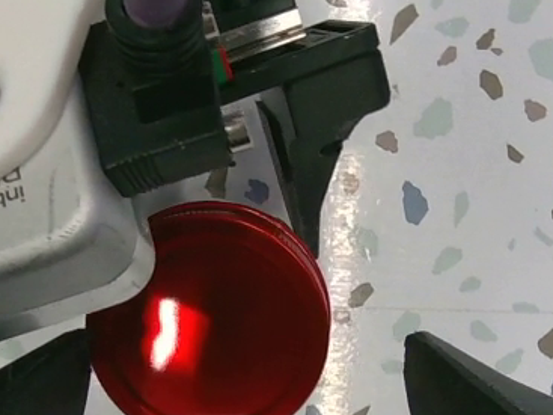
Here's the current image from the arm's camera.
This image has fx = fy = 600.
Point x=217, y=112 is how far from the camera?
Its depth is about 7.4 centimeters.

Point x=51, y=52 is how far from the camera?
Its depth is about 7.1 centimeters.

Point x=368, y=166 is how far from the camera?
Its depth is about 26.9 centimeters.

